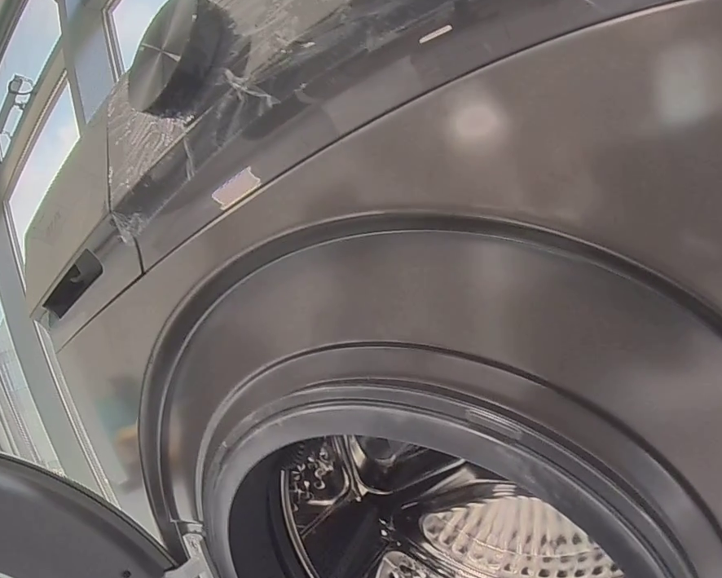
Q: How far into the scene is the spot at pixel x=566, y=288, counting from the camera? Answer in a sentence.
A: From where the picture was taken, the spot at pixel x=566, y=288 is about 129 millimeters away.
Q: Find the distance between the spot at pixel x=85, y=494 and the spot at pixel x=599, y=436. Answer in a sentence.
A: Between the spot at pixel x=85, y=494 and the spot at pixel x=599, y=436, the distance is 348 millimeters.
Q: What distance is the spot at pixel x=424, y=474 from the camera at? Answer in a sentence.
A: The spot at pixel x=424, y=474 has a depth from the camera of 513 millimeters.
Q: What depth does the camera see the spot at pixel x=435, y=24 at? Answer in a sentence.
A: Judging by eye, the spot at pixel x=435, y=24 is 132 millimeters from the camera.
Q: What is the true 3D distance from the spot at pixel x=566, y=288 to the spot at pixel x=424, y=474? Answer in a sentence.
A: The actual distance between the spot at pixel x=566, y=288 and the spot at pixel x=424, y=474 is close to 454 millimeters.
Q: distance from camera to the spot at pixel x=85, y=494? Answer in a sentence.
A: The distance between the lens and the spot at pixel x=85, y=494 is 269 millimeters.
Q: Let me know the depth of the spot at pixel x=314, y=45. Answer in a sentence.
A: The spot at pixel x=314, y=45 is at a depth of 151 millimeters.
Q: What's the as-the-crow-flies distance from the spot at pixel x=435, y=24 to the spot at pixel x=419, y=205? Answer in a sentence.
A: Going straight from the spot at pixel x=435, y=24 to the spot at pixel x=419, y=205 covers 60 millimeters.
